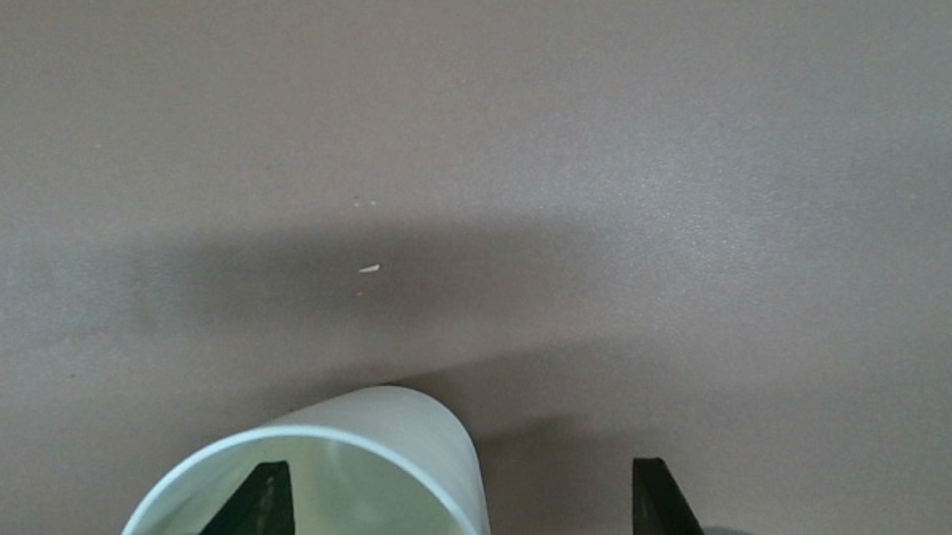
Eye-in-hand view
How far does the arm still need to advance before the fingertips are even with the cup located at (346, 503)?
Approximately 3.1 centimeters
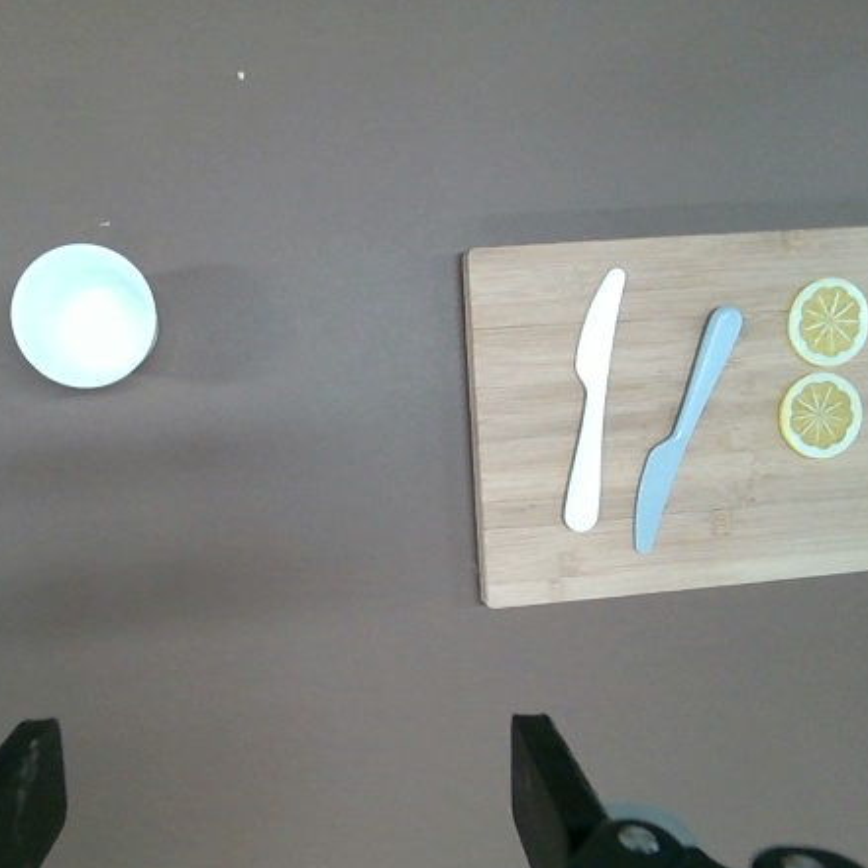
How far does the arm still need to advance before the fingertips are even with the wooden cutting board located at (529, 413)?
Approximately 34.4 centimeters
